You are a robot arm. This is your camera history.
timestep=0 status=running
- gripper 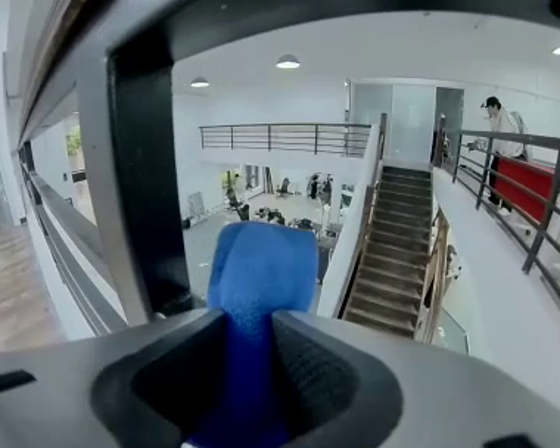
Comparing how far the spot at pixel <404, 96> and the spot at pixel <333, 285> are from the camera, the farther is the spot at pixel <404, 96>.
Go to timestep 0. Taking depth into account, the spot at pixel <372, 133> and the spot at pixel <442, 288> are 3.02m apart.
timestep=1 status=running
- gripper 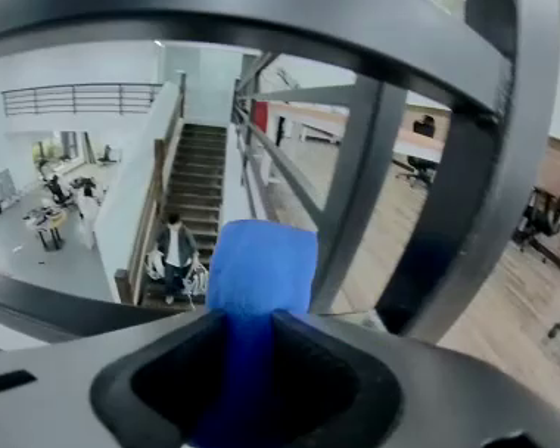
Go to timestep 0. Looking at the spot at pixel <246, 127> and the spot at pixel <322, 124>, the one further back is the spot at pixel <246, 127>.
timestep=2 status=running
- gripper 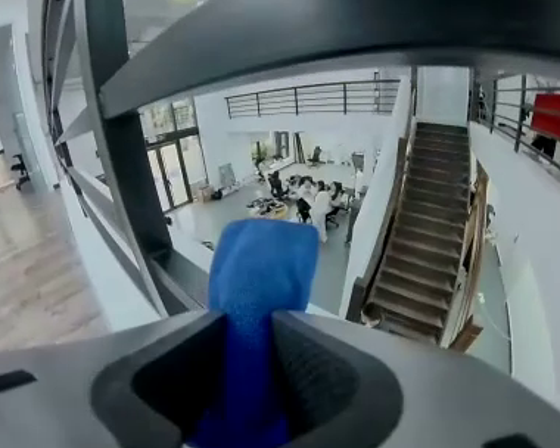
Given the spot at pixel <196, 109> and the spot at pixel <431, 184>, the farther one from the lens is the spot at pixel <196, 109>.
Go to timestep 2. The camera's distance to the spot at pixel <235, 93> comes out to 7.21m.
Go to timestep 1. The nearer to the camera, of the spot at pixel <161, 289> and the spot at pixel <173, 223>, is the spot at pixel <173, 223>.
